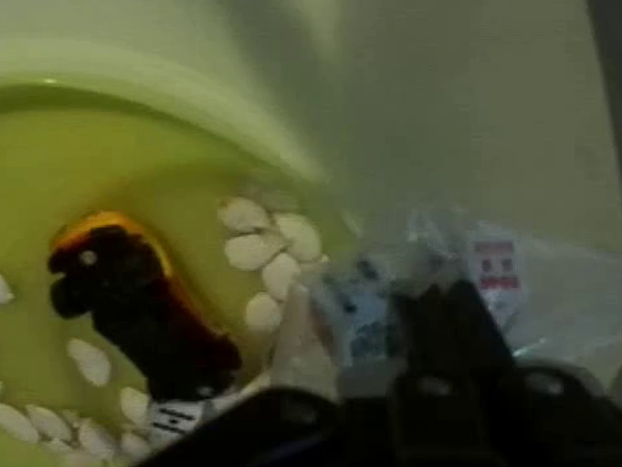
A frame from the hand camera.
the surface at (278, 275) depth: 287 millimeters
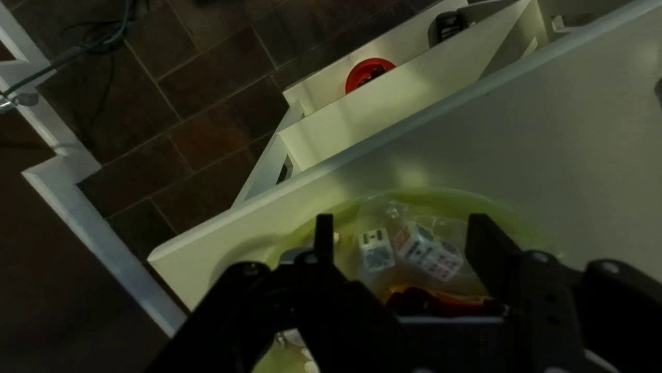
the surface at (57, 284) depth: 856 millimeters
